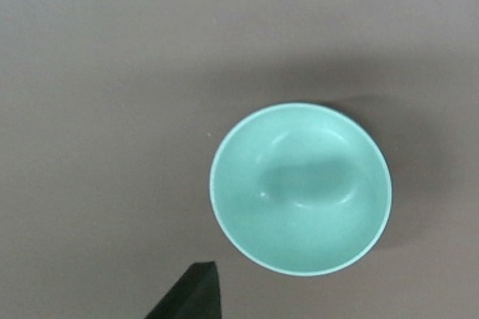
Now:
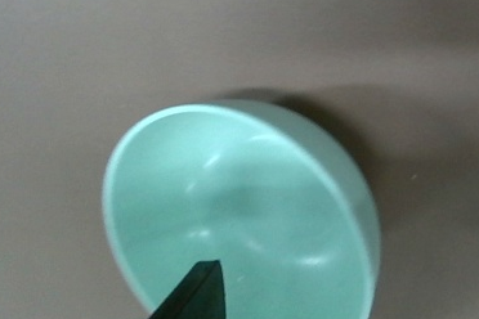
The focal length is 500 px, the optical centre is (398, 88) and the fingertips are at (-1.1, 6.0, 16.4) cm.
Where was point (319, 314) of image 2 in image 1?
[349, 230]
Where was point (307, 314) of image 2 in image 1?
[339, 232]
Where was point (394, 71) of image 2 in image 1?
[389, 86]
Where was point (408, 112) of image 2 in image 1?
[397, 109]
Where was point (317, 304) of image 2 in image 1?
[346, 225]
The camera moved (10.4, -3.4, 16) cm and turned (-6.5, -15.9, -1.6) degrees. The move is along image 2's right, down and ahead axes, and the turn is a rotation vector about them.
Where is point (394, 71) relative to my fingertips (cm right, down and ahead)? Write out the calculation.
Same point in image 1: (389, 86)
Lens distortion: small
Without the rotation = (389, 86) rotated by (6.5, 15.9, 1.6) degrees = (532, 29)
Parallax in x = 532 − 394 = 138 px
Pixels from centre = 532 − 398 = 134 px
Depth = (focal length × move right − pixels from centre × move ahead) / parallax = (500 × 10.4 − 134 × 16) / 138 = (5200 − 2144) / 138 = 3056 / 138 = 22.1 cm
Right of the camera = (x − centre x) × depth / focal length = (394 − 398) × 22.1 / 500 = -0.2 cm
Down from the camera = (y − centre y) × depth / focal length = (71 − 88) × 22.1 / 500 = -0.8 cm
Offset = (right, down, depth) − fingertips = (-0.2, -0.8, 22.1) − (-1.1, 6.0, 16.4) = (0.9, -6.8, 5.7) cm
Between the fingers? no
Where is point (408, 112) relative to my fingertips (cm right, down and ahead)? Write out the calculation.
Same point in image 1: (397, 109)
Lens distortion: small
Without the rotation = (397, 109) rotated by (6.5, 15.9, 1.6) degrees = (540, 54)
Parallax in x = 540 − 408 = 132 px
Pixels from centre = 540 − 398 = 142 px
Depth = (focal length × move right − pixels from centre × move ahead) / parallax = (500 × 10.4 − 142 × 16) / 132 = (5200 − 2272) / 132 = 2928 / 132 = 22.2 cm
Right of the camera = (x − centre x) × depth / focal length = (408 − 398) × 22.2 / 500 = 0.4 cm
Down from the camera = (y − centre y) × depth / focal length = (112 − 88) × 22.2 / 500 = 1.1 cm
Offset = (right, down, depth) − fingertips = (0.4, 1.1, 22.2) − (-1.1, 6.0, 16.4) = (1.5, -4.9, 5.8) cm
Between the fingers? no
